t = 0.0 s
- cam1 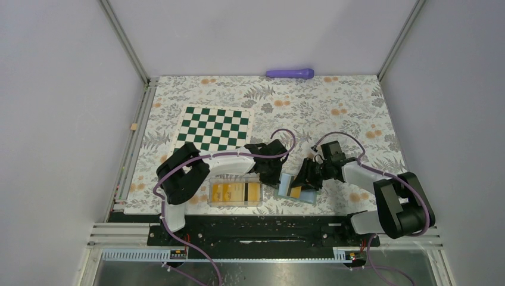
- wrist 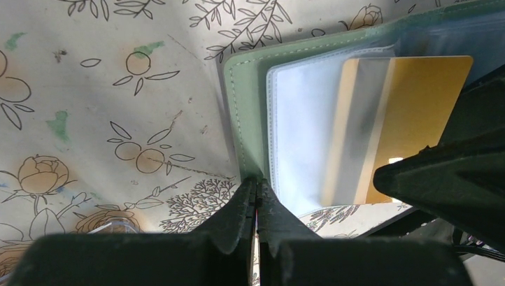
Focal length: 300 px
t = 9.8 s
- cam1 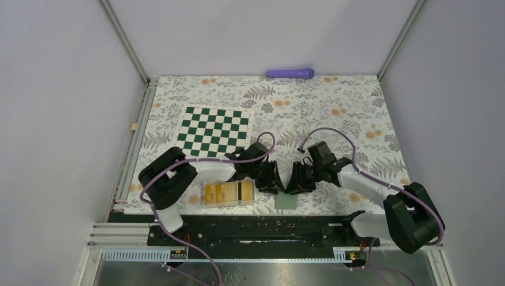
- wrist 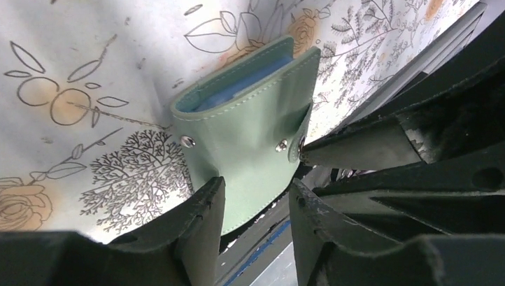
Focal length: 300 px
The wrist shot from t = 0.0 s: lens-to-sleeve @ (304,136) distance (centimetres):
13.7
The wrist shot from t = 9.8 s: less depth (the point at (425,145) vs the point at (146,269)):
point at (146,269)
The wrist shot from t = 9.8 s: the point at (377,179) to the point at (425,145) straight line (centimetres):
4.0
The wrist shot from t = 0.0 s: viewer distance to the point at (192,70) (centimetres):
11.2
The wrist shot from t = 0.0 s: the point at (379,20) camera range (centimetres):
12.6
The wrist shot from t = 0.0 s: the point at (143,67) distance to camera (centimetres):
10.6
